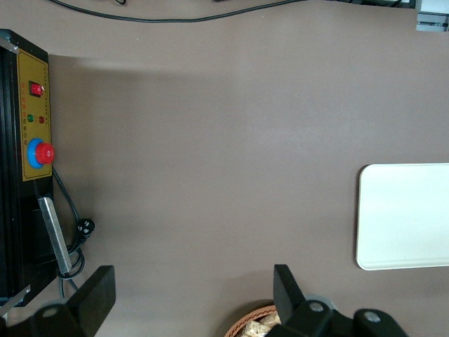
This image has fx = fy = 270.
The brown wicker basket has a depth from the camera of 60.9 centimeters.
